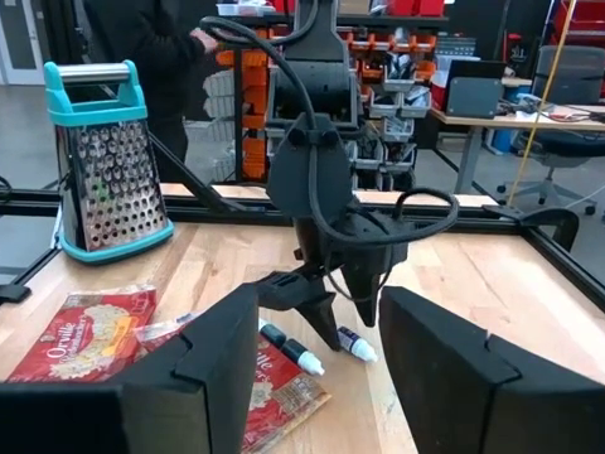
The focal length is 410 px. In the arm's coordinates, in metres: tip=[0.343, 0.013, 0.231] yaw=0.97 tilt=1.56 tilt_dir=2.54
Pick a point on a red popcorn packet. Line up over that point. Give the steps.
Red popcorn packet: at (87, 347)
Spot straight below the gripper: below the image
Gap right in the image ~ -0.198 m
Gap up in the image ~ 0.235 m
Image right, in the arm's axes = (cos(yaw), sin(yaw)) = (cos(0.97), sin(0.97)) = (0.565, 0.825)
Image up, in the arm's axes = (-sin(yaw), cos(yaw)) = (-0.825, 0.565)
Move = gap right * image right + gap up * image up = -0.198 * (0.565, 0.825) + 0.235 * (-0.825, 0.565) = (-0.306, -0.031) m
Goal = tip + move = (0.343, 0.013) + (-0.306, -0.031) = (0.037, -0.018) m
Distance to move = sqrt((-0.306)**2 + (-0.031)**2) = 0.308 m
Lined up before the move (within 0.02 m)? 0.308 >= 0.02, so no
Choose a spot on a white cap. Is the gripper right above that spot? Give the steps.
White cap: at (310, 366)
Spot straight below the gripper: below the image
Gap right in the image ~ 0.022 m
Gap up in the image ~ 0.217 m
Image right, in the arm's axes = (cos(yaw), sin(yaw)) = (cos(0.97), sin(0.97)) = (0.565, 0.825)
Image up, in the arm's axes = (-sin(yaw), cos(yaw)) = (-0.825, 0.565)
Move = gap right * image right + gap up * image up = 0.022 * (0.565, 0.825) + 0.217 * (-0.825, 0.565) = (-0.167, 0.141) m
Goal = tip + move = (0.343, 0.013) + (-0.167, 0.141) = (0.176, 0.154) m
Distance to move = sqrt((-0.167)**2 + 0.141**2) = 0.219 m
Lined up (within 0.02 m)? 0.219 >= 0.02, so no
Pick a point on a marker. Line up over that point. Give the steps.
Marker: at (356, 346)
Spot straight below the gripper: below the image
Gap right in the image ~ 0.072 m
Gap up in the image ~ 0.251 m
Image right, in the arm's axes = (cos(yaw), sin(yaw)) = (cos(0.97), sin(0.97)) = (0.565, 0.825)
Image up, in the arm's axes = (-sin(yaw), cos(yaw)) = (-0.825, 0.565)
Move = gap right * image right + gap up * image up = 0.072 * (0.565, 0.825) + 0.251 * (-0.825, 0.565) = (-0.166, 0.201) m
Goal = tip + move = (0.343, 0.013) + (-0.166, 0.201) = (0.177, 0.214) m
Distance to move = sqrt((-0.166)**2 + 0.201**2) = 0.261 m
Lined up before the move (within 0.02 m)? 0.261 >= 0.02, so no
